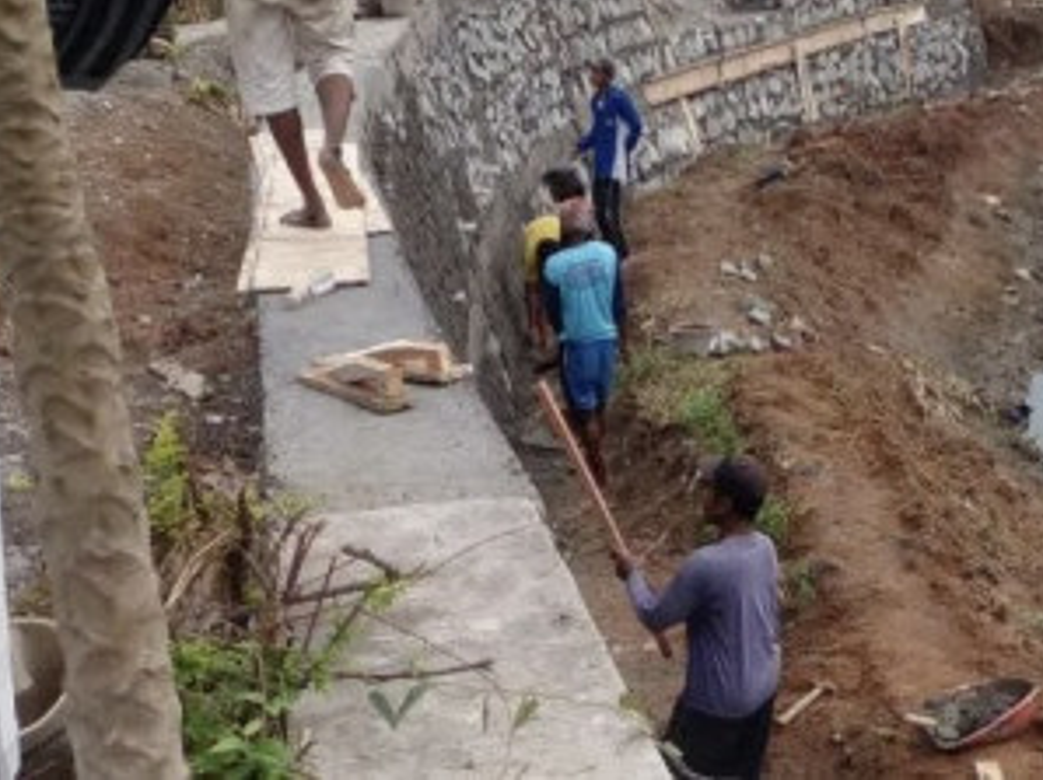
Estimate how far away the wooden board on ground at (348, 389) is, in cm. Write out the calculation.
Edges: (303, 370), (410, 406)
True size ≈ 26.4 cm
Apparent size = sqrt((410 - 303)^2 + (406 - 370)^2) = 113 px
Focal length ≈ 1930 px
Distance from the camera = focal length * true size / apparent size = 1930 * 26.4 / 113 = 450.9 cm
